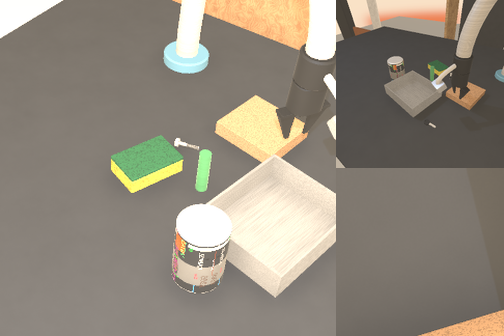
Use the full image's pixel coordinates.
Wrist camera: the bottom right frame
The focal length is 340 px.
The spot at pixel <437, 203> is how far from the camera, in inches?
roughly 4.9 inches

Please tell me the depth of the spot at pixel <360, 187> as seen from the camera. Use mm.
roughly 120 millimeters

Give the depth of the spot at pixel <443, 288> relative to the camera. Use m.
roughly 0.137 meters

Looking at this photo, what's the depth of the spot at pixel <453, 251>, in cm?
roughly 13.1 centimeters

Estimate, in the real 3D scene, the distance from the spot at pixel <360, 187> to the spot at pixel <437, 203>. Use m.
roughly 0.028 meters

